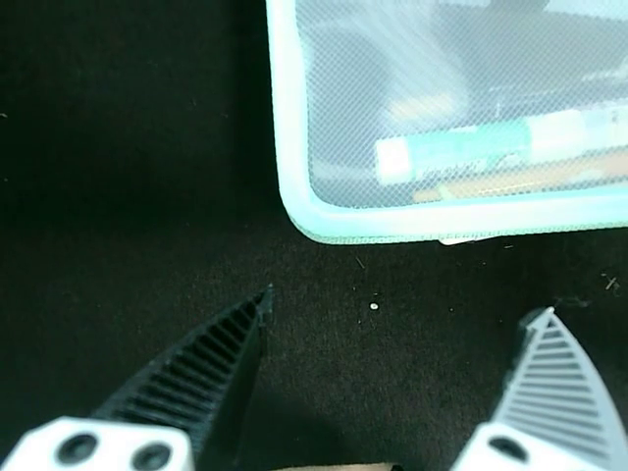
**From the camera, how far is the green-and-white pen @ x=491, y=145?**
approximately 180 millimetres

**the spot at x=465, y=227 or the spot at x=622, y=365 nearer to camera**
the spot at x=465, y=227

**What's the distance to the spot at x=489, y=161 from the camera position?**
approximately 180 millimetres

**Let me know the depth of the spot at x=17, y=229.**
approximately 201 millimetres

